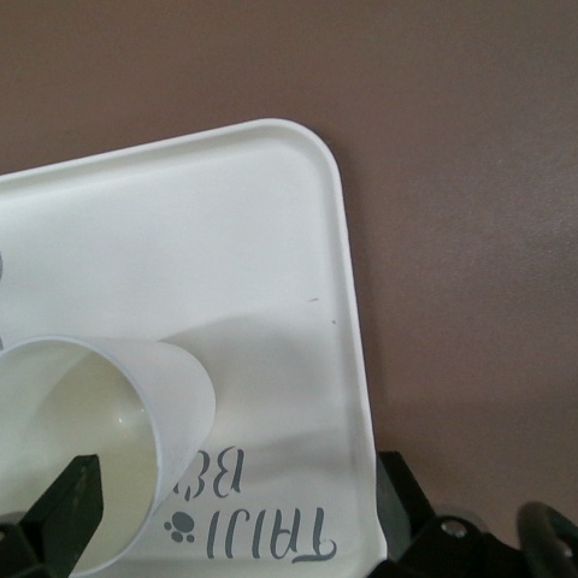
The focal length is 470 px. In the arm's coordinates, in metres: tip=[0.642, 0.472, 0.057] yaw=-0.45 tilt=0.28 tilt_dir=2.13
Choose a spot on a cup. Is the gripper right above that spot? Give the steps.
Cup: pixel (7, 418)
Where the gripper would land: (269, 426)
Error right in the image ~ -0.078 m
Error up in the image ~ 0.016 m
Image right, in the arm's axes = (cos(yaw), sin(yaw)) = (cos(-0.45), sin(-0.45)) = (0.900, -0.435)
Image up, in the arm's axes = (-sin(yaw), cos(yaw)) = (0.435, 0.900)
Move = error right * image right + error up * image up = -0.078 * (0.900, -0.435) + 0.016 * (0.435, 0.900) = (-0.063, 0.048) m
Target = tip + move = (0.642, 0.472) + (-0.063, 0.048) = (0.579, 0.520) m
Length of the move = sqrt((-0.063)**2 + 0.048**2) = 0.079 m
Lined up (within 0.02 m)? 0.079 >= 0.02, so no
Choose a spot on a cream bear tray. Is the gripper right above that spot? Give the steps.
Cream bear tray: pixel (202, 243)
Where the gripper would land: (269, 426)
Error right in the image ~ -0.029 m
Error up in the image ~ 0.084 m
Image right, in the arm's axes = (cos(yaw), sin(yaw)) = (cos(-0.45), sin(-0.45)) = (0.900, -0.435)
Image up, in the arm's axes = (-sin(yaw), cos(yaw)) = (0.435, 0.900)
Move = error right * image right + error up * image up = -0.029 * (0.900, -0.435) + 0.084 * (0.435, 0.900) = (0.010, 0.088) m
Target = tip + move = (0.642, 0.472) + (0.010, 0.088) = (0.652, 0.560) m
Length of the move = sqrt(0.010**2 + 0.088**2) = 0.089 m
Lined up (within 0.02 m)? 0.089 >= 0.02, so no
